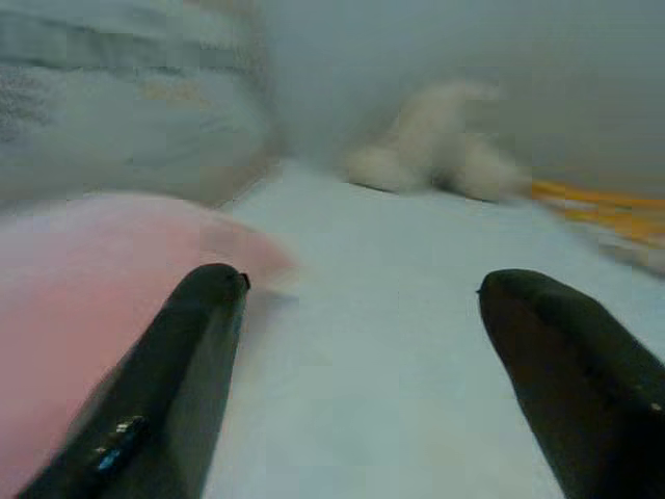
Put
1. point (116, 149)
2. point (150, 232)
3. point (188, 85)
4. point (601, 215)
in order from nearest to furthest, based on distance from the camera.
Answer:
point (150, 232) < point (116, 149) < point (188, 85) < point (601, 215)

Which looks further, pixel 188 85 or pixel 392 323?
pixel 188 85

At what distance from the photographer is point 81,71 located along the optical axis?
52.1 cm

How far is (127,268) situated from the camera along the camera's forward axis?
0.294m

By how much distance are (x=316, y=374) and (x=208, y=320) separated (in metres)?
0.359

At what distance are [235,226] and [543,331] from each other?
1.168 ft

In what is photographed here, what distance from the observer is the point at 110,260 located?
299 mm

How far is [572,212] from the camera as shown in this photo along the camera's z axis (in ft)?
3.423

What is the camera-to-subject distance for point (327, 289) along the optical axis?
0.572 m

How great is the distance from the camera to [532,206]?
1107mm

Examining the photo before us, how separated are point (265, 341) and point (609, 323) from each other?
41.0 cm

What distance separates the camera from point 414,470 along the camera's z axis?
1.075 ft

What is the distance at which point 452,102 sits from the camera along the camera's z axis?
1052 millimetres

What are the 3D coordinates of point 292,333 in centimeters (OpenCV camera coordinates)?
(-4.4, 9.8, 47.4)

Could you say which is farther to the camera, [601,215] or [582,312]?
[601,215]

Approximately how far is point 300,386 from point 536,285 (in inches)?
13.48

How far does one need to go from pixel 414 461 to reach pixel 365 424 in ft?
0.162

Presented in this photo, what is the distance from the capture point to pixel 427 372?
0.436 meters

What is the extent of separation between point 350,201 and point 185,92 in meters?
0.409

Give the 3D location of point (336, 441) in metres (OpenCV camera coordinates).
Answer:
(0.004, 0.159, 0.344)

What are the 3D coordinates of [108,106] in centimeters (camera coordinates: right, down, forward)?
(-29.6, -18.5, 55.7)

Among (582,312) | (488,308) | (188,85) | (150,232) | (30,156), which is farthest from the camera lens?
(188,85)
